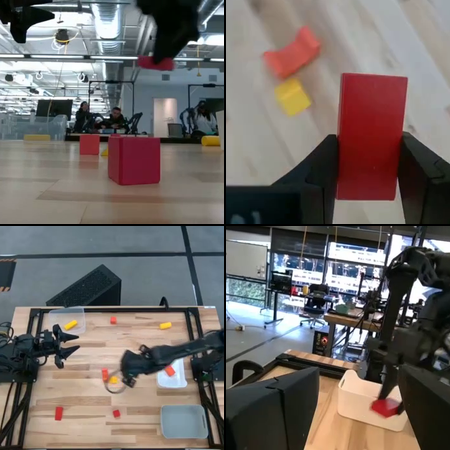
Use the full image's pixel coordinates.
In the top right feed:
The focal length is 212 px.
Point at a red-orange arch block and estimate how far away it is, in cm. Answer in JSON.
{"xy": [293, 52], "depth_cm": 25.1}
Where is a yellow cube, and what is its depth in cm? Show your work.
Position in the image: (291, 96)
Opposite edges: (283, 82), (300, 112)
Span in pixels = √((300 − 283)² + (112 − 82)²) = 34 px
Real span ≈ 4.0 cm
Distance from the camera = focal length × real span / span in pixels = 212 × 4.0 / 34 = 24.9 cm
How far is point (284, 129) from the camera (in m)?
0.25
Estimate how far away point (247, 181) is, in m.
0.24
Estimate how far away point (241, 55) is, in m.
0.26
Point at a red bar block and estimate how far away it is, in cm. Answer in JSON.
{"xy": [371, 119], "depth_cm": 9.3}
